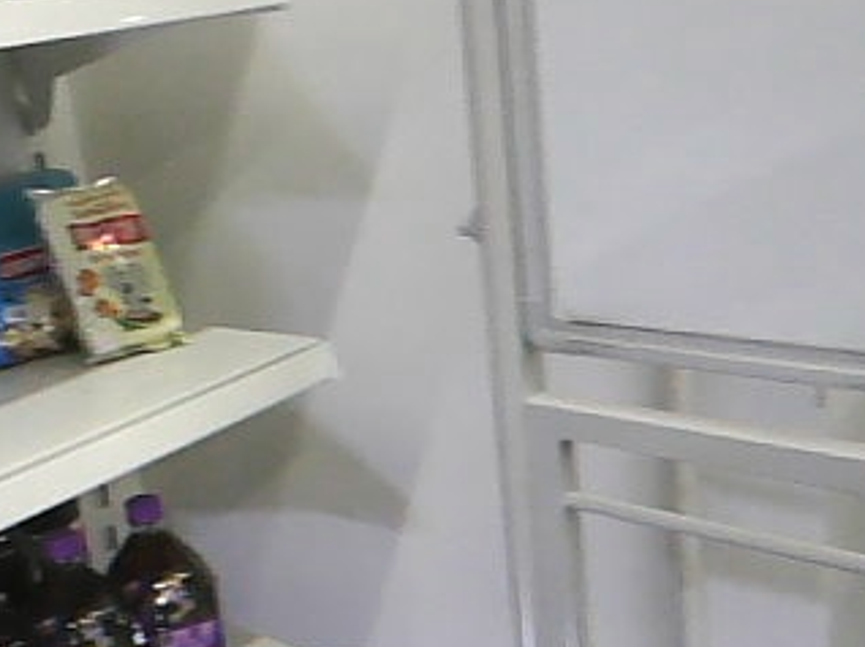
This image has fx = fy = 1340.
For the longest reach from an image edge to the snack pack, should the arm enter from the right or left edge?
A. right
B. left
A. right
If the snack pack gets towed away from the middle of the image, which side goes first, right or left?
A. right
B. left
B. left
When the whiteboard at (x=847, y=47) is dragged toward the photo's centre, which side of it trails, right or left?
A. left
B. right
B. right
